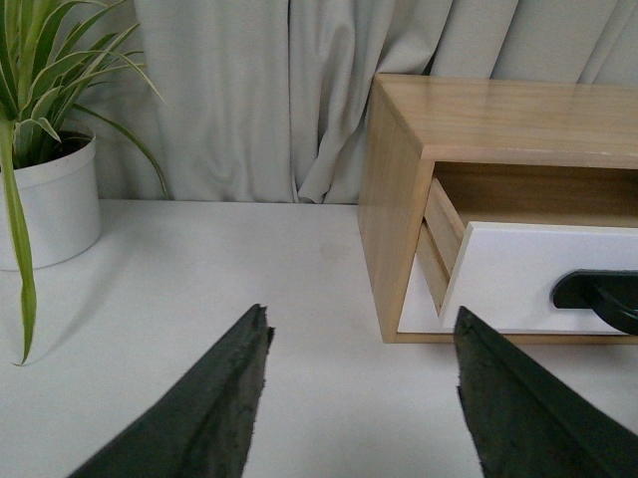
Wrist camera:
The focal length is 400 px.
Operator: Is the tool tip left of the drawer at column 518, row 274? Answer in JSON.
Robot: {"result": true}
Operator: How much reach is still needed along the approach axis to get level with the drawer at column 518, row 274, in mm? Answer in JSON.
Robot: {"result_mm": 119}
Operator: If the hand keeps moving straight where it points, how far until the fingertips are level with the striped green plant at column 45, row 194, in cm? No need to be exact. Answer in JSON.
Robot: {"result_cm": 32}
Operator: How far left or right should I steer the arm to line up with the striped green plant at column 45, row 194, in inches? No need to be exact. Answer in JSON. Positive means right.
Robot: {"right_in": -12}
